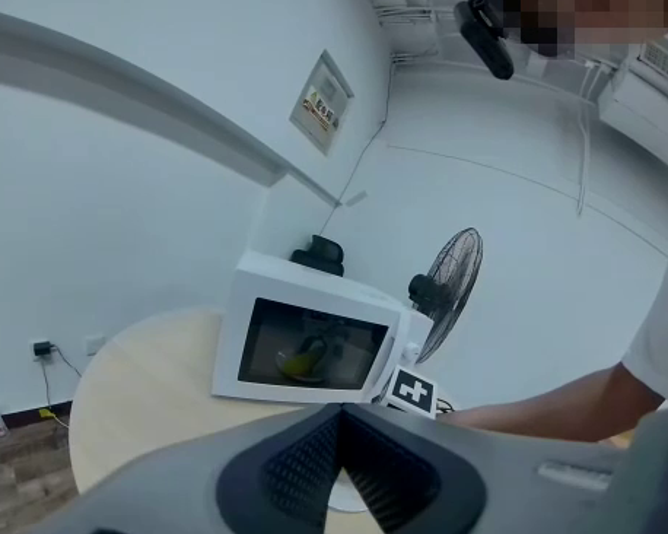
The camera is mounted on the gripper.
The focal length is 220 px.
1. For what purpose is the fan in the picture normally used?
It is normally used to circulate air and keep people cool.
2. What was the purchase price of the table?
The photo cannot show its price.
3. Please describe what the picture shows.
The picture shows a white microwave oven on a light wooden table in a white-walled room, with a dark fan behind it, a person's arm on the right and gripper jaws in the foreground.
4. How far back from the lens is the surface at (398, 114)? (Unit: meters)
1.78
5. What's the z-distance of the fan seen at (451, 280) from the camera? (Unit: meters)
1.07
